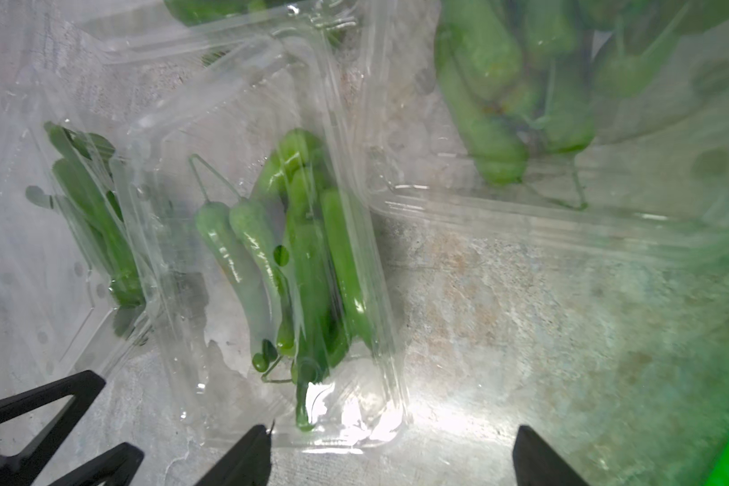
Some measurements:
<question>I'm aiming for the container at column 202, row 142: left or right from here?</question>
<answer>left</answer>
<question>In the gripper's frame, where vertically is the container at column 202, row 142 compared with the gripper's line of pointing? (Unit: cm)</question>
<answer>up 7</answer>
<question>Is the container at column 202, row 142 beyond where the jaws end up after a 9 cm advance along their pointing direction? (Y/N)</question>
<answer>Y.</answer>
